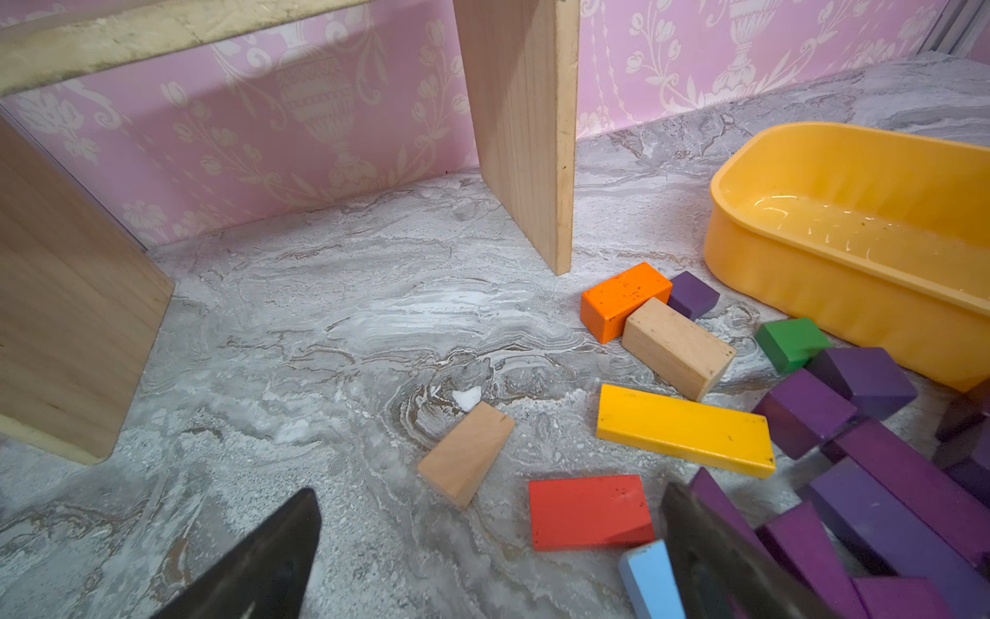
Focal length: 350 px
Operator: If you removed whichever of the blue block at column 644, row 564 or the brick at column 806, row 411 is further right in the image, which would remain?
Robot: the blue block
Operator: Seen from the camera, is the motion right or left when the hand shifts sideways from where the blue block at column 644, row 564 is to where the brick at column 806, row 411 is?
Robot: right
Operator: Suppose the image is a map with north at the top. Is the blue block at column 644, row 564 north of the yellow block at column 706, row 435?
Robot: no
Operator: Trimming the image upward from its lower edge, which of the blue block at column 644, row 564 or the brick at column 806, row 411 is the last to be trimmed off?
Robot: the brick
